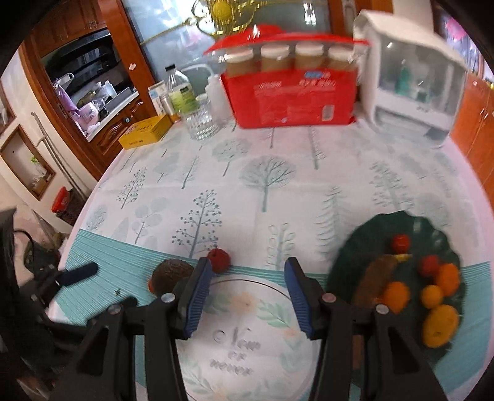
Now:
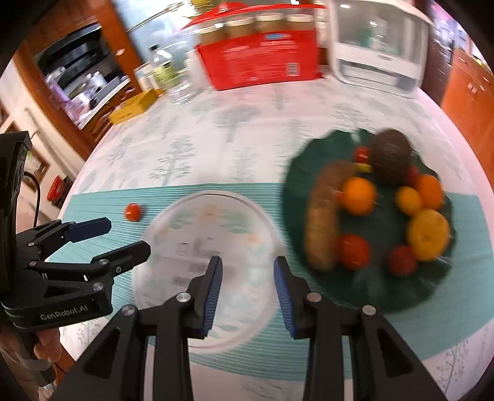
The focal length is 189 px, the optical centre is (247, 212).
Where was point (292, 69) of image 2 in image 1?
[325, 113]
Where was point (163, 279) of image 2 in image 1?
[199, 359]
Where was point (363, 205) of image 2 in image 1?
[395, 310]
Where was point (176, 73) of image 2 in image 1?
[194, 100]
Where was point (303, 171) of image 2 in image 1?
[345, 268]
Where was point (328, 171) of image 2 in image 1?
[371, 275]
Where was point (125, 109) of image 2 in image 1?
[136, 134]
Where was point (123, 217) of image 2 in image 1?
[143, 282]
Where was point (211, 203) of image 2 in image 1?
[247, 291]
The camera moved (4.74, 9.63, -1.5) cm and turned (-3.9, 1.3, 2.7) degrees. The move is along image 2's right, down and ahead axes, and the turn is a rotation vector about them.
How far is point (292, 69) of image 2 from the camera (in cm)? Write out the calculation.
Match in image 1: (325, 113)
Lens distortion: too large to triangulate
Estimated depth ≈ 35.2 cm
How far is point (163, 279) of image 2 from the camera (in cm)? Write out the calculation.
Match in image 1: (199, 359)
Lens distortion: too large to triangulate
Estimated depth ≈ 20.7 cm
